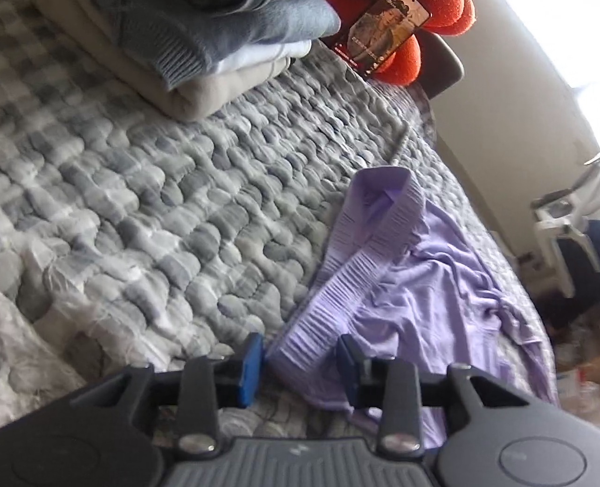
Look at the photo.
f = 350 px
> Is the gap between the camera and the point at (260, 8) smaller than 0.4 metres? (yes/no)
Yes.
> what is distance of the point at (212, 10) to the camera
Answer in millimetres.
141 millimetres.
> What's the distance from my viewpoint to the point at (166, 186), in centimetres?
17.2 centimetres.
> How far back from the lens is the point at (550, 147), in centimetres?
174.7 centimetres.
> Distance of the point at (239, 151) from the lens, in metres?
0.222 metres.
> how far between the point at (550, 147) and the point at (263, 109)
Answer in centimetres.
226.0 centimetres.
